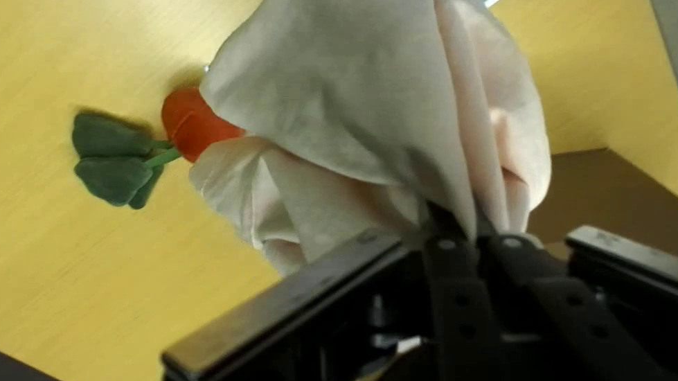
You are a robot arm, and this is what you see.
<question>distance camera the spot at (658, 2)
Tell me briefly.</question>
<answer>0.552m from the camera.</answer>
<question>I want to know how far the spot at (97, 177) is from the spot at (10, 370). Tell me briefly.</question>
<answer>Roughly 0.341m.</answer>
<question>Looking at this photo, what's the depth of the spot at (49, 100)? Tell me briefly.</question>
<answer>It's 0.524m away.</answer>
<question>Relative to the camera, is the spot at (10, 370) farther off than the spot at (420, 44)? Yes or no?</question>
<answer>yes</answer>
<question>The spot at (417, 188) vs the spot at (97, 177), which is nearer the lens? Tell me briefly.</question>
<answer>The spot at (417, 188) is the nearer one.</answer>
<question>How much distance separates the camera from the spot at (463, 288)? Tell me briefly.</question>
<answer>Approximately 0.101m.</answer>
